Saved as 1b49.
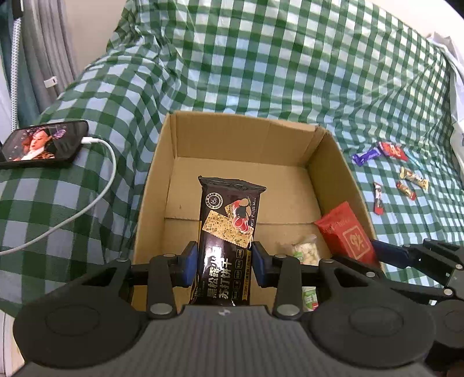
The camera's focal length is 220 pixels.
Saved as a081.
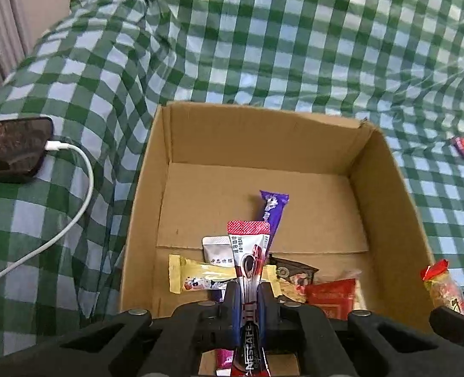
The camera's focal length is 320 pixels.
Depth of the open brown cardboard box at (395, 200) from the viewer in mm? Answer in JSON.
{"value_mm": 338}
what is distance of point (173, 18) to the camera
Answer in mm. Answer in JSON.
{"value_mm": 550}
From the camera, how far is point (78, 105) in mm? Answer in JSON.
{"value_mm": 346}
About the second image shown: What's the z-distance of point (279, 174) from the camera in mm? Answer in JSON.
{"value_mm": 450}
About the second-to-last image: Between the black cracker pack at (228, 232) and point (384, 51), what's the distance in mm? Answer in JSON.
{"value_mm": 786}
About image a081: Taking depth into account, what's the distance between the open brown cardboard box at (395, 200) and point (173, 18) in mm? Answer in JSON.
{"value_mm": 511}
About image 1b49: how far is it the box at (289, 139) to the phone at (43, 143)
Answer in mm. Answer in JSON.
{"value_mm": 396}
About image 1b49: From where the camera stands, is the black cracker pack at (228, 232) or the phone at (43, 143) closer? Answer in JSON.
{"value": "black cracker pack"}
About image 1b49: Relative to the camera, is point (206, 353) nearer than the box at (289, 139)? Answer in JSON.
{"value": true}
